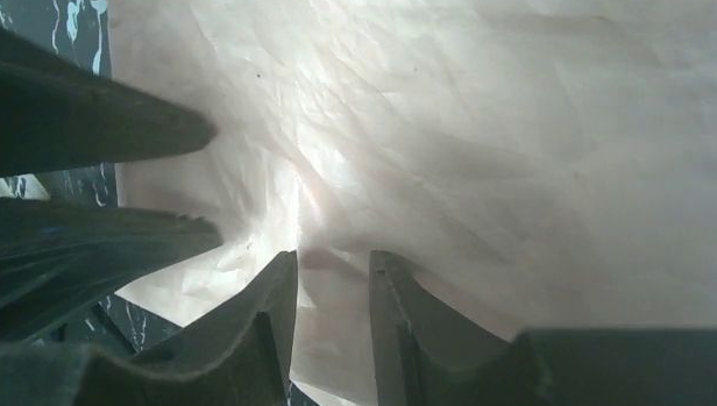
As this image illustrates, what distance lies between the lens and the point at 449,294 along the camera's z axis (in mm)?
125

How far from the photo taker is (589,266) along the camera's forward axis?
10.3 cm

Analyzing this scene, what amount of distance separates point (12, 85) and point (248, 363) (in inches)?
4.06

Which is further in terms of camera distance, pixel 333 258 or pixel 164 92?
pixel 164 92

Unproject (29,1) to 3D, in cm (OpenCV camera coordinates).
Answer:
(-18.3, -11.2, 26.9)

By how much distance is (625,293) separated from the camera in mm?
101

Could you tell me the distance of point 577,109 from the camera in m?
0.097

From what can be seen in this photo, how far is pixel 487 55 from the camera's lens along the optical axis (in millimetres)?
105

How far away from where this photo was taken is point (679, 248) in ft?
0.308

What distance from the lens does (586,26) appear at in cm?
9.2

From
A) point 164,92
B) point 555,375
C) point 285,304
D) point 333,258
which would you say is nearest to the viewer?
point 555,375

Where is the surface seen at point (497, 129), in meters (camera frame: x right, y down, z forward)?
(0.029, -0.015, 0.107)

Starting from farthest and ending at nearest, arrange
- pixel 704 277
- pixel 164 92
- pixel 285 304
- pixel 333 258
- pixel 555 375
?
pixel 164 92, pixel 333 258, pixel 285 304, pixel 704 277, pixel 555 375

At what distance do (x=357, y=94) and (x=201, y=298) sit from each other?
3.99 inches

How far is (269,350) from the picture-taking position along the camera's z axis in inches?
3.43

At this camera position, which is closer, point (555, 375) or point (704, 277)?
point (555, 375)

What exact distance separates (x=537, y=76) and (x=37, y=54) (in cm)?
12.3

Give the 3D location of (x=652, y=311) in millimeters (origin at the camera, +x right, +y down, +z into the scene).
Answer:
(57, 21, 99)

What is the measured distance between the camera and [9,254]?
10.4 cm

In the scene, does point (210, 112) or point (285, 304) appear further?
point (210, 112)

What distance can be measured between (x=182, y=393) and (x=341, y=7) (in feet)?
0.332

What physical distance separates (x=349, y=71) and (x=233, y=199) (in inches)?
2.63

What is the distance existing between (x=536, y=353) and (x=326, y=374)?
14.7 centimetres
